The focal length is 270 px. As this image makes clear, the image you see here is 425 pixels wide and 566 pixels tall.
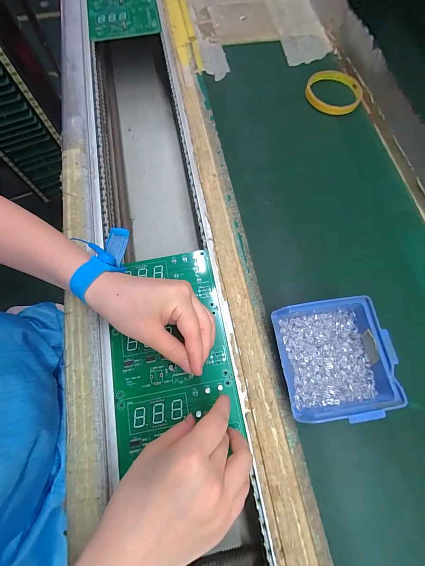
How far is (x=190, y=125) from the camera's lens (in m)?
0.401

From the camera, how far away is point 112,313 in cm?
24.2

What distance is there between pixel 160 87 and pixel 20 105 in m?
0.383

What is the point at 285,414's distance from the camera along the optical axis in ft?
0.876

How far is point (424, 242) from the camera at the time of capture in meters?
0.326

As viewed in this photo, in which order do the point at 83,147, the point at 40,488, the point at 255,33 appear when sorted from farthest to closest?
the point at 255,33, the point at 83,147, the point at 40,488

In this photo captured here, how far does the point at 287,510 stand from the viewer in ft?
0.794

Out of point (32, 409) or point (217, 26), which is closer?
point (32, 409)

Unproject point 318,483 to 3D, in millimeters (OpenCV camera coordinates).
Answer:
(97, 184, 248)

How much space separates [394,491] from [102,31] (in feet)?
2.650

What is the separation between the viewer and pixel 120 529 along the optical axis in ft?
0.577

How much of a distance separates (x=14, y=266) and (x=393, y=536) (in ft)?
1.472

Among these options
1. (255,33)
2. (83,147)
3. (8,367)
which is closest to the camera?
(8,367)

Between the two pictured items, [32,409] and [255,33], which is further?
[255,33]

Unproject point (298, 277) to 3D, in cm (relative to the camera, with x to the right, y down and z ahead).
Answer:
(10.6, -0.7, 33.3)

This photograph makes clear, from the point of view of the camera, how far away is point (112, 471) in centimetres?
25.5

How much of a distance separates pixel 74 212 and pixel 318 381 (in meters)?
0.348

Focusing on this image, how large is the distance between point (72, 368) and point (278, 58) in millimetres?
563

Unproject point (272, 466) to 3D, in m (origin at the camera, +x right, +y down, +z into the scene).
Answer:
(0.056, 0.173, 0.253)

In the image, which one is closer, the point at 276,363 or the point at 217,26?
the point at 276,363

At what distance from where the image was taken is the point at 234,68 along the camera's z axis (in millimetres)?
443

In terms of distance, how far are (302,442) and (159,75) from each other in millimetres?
713

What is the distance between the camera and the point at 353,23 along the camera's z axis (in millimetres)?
409
